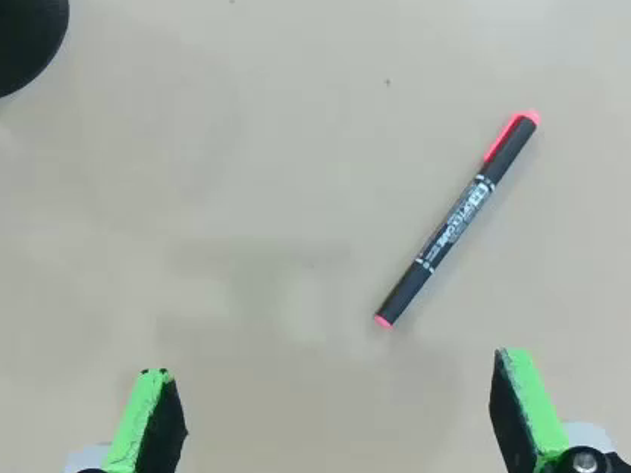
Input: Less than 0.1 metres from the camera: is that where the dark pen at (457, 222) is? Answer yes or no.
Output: no
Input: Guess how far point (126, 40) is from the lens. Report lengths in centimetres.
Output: 24.8 centimetres
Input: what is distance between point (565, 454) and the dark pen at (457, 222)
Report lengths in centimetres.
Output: 16.9 centimetres
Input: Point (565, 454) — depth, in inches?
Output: 3.5 inches
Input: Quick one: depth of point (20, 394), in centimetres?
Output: 22.5 centimetres
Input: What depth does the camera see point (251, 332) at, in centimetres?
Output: 24.2 centimetres
